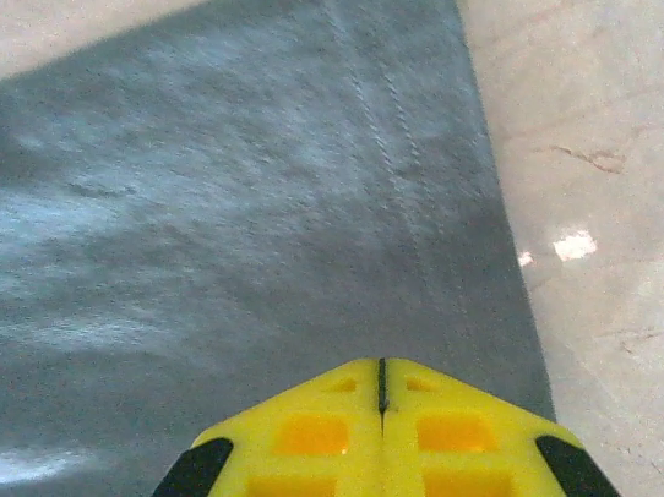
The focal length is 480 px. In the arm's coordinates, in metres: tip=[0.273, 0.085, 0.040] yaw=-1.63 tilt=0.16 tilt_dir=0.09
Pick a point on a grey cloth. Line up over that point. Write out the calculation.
Grey cloth: pixel (245, 197)
Going straight down, the gripper lands at: (383, 310)
Gap right in the image ≈ -0.032 m
Gap up in the image ≈ 0.029 m
Image right, in the arm's axes = (cos(yaw), sin(yaw)) = (cos(-1.63), sin(-1.63)) = (-0.059, -0.998)
Image up, in the arm's axes = (-sin(yaw), cos(yaw)) = (0.998, -0.059)
Move = gap right · image right + gap up · image up = -0.032 · (-0.059, -0.998) + 0.029 · (0.998, -0.059) = (0.031, 0.030) m
Target = tip + move = (0.273, 0.085) + (0.031, 0.030) = (0.304, 0.115) m
Length of the move = √(0.031² + 0.030²) = 0.043 m
Already lined up (within 0.02 m)? 0.043 ≥ 0.02, so no
